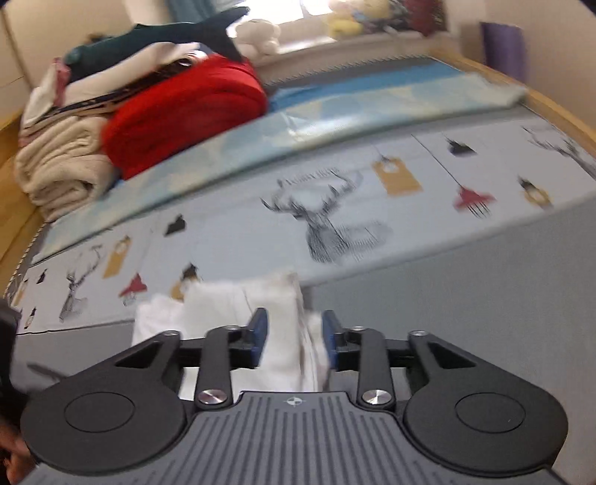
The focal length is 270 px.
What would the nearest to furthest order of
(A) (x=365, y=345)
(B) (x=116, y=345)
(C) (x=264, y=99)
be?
(A) (x=365, y=345), (B) (x=116, y=345), (C) (x=264, y=99)

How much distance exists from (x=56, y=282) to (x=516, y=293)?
1.023 metres

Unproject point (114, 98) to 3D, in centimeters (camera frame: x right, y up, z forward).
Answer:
(-65.3, 55.0, 74.5)

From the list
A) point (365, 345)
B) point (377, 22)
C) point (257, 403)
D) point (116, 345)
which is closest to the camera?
point (257, 403)

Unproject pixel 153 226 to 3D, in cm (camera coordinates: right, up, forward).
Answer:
(-33.3, 5.7, 59.9)

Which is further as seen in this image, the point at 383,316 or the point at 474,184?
the point at 474,184

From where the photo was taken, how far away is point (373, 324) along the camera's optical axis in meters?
0.301

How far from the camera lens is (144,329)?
32.9 centimetres

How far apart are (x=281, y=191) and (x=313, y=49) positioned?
3.152 ft

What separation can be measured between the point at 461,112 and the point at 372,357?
2.437ft

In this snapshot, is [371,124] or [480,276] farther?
[371,124]

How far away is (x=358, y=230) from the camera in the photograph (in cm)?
40.6

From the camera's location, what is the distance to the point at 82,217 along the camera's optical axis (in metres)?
0.817

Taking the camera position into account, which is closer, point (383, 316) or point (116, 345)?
point (383, 316)

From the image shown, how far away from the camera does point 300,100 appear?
0.846 m

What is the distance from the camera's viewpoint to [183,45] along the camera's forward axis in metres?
0.779

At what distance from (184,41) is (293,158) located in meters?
0.679

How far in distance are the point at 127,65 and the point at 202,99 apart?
359 millimetres

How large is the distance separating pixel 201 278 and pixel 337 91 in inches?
30.28

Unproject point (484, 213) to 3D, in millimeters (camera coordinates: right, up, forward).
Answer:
(287, 57, 352)

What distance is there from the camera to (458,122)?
0.544 m

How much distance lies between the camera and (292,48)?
107.4 cm

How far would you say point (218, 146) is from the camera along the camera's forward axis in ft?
2.519
